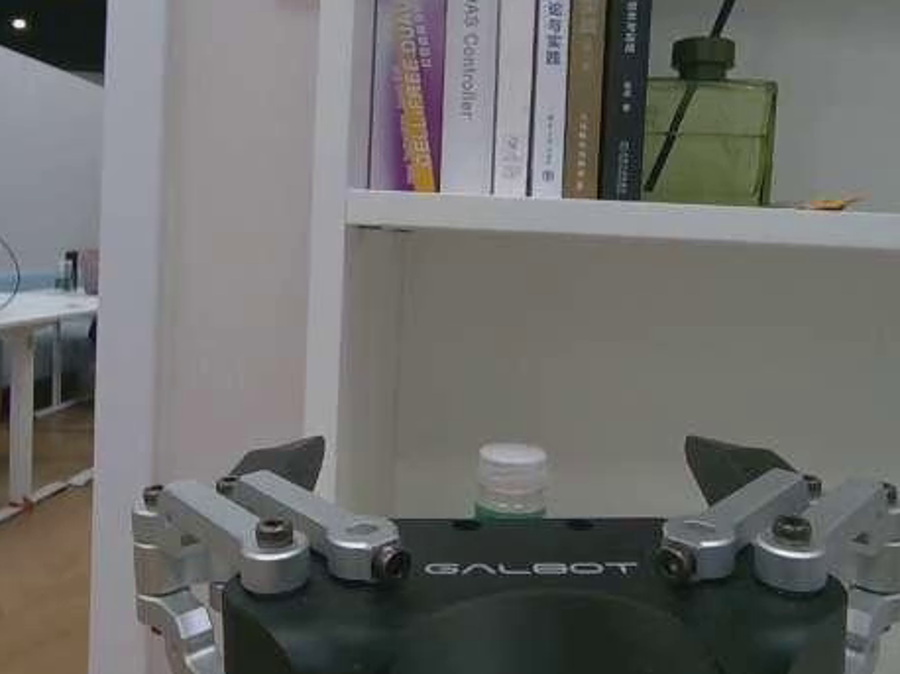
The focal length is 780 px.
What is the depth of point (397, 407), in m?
0.645
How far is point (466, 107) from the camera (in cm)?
45.4
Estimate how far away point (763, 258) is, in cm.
62.9
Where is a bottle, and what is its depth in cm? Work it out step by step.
Pixel: (513, 478)
Edge pixels: (478, 480), (547, 480)
Size in the image = 547 - 478 = 69 px
Real size ≈ 3.8 cm
Distance = focal length * real size / size in the image = 780 * 3.8 / 69 = 43.0 cm
